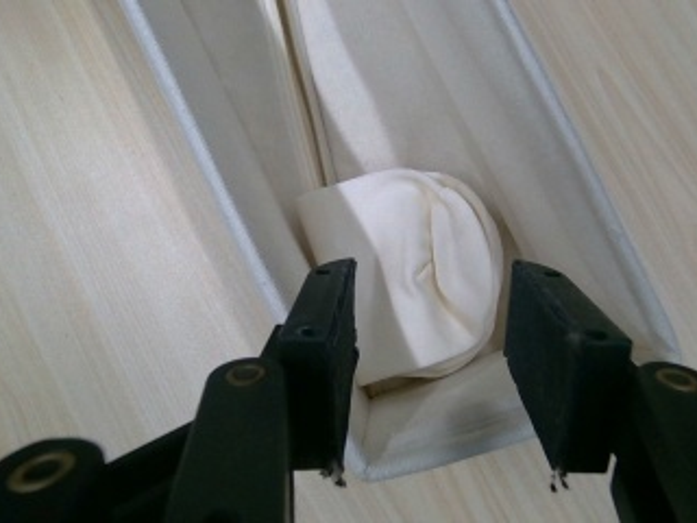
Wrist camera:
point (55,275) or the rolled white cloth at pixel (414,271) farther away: Point (55,275)
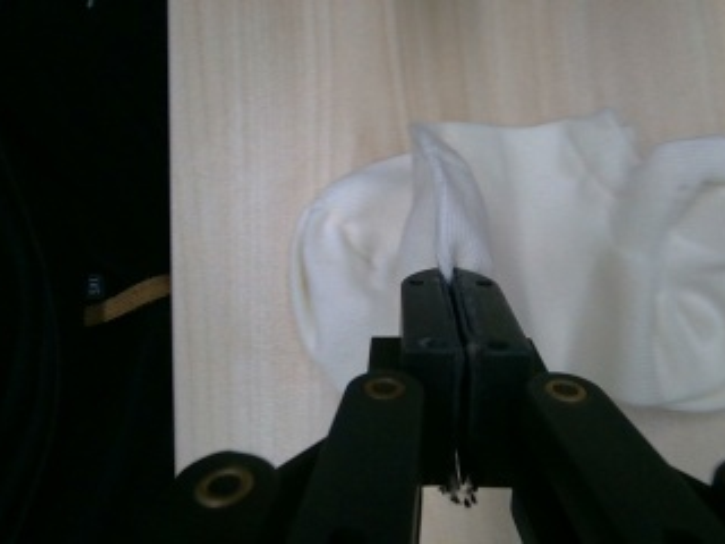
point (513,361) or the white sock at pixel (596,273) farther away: The white sock at pixel (596,273)
